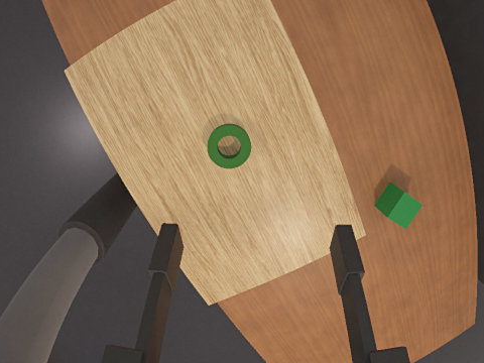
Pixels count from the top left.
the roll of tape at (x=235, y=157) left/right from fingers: 3 centimetres left
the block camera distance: 42 centimetres
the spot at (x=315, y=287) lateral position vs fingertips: 11 centimetres right
